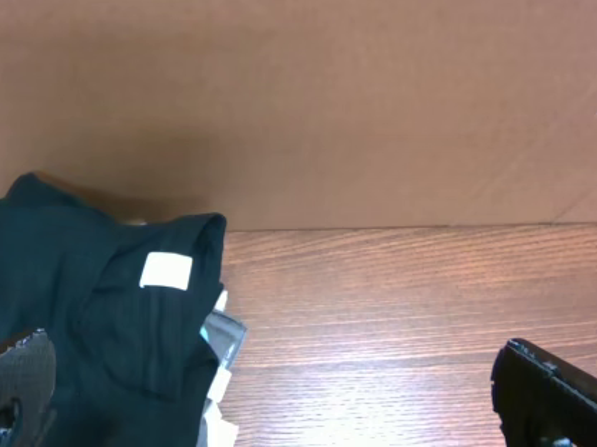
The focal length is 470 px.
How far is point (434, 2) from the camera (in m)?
0.290
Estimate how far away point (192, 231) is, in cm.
37.6
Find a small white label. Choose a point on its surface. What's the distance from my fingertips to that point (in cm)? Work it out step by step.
Where the fingertips would meet: at (272, 355), depth ≈ 9.5 cm
Small white label: at (168, 267), depth ≈ 35.2 cm
Ahead = object depth - fingertip depth = 35.2 - 9.5 = 25.7 cm
Right of the fingertips ≈ -8.1 cm
Down from the fingertips ≈ 2.4 cm
Straight-line distance = sqrt(ahead^2 + right^2 + down^2) = sqrt(25.7^2 + (-8.1)^2 + 2.4^2) = 27.1 cm
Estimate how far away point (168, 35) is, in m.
0.300
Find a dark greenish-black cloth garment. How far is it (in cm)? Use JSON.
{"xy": [43, 272], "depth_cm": 35.5}
